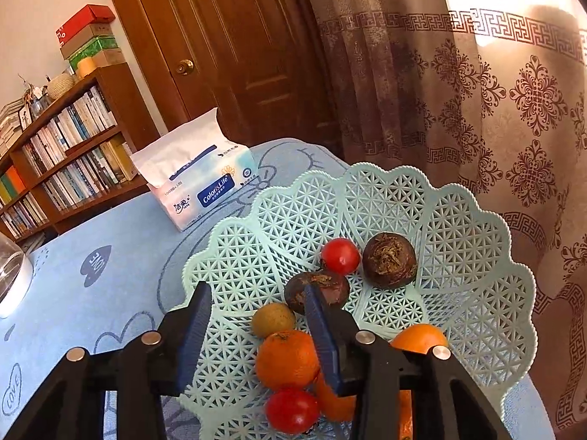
Going by the photo, to move the tissue pack to where the orange-brown fruit at column 340, row 409 is, would you go right or left?
=> Right
Compared with the pale blue lattice basket at column 470, row 290, which side is the tissue pack on in the image, left or right?
=> Left
Considering only the image's vertical axis, to reach the pale blue lattice basket at column 470, row 290, which way does the tissue pack need to move?
=> Down
